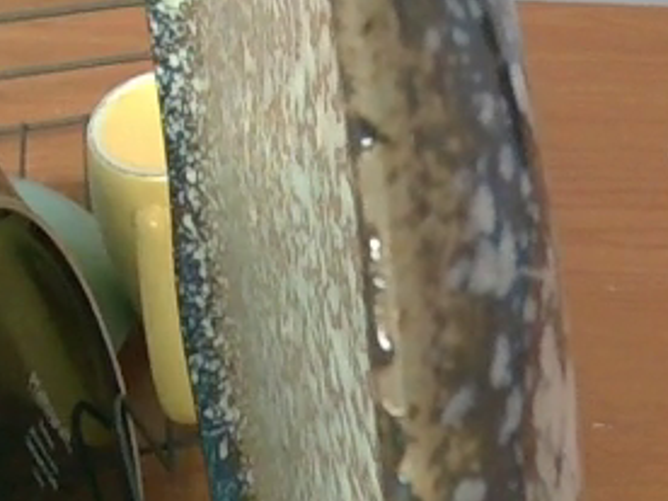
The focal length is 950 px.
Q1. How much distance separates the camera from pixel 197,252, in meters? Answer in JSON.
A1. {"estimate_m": 0.209}

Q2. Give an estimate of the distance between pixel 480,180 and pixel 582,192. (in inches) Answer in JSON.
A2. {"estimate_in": 16.9}

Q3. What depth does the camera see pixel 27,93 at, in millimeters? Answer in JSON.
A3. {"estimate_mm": 560}

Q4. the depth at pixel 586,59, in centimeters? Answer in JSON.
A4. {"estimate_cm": 53.3}

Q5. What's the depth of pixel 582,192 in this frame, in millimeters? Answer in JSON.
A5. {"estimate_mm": 467}

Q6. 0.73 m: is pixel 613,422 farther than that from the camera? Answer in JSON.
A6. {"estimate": false}

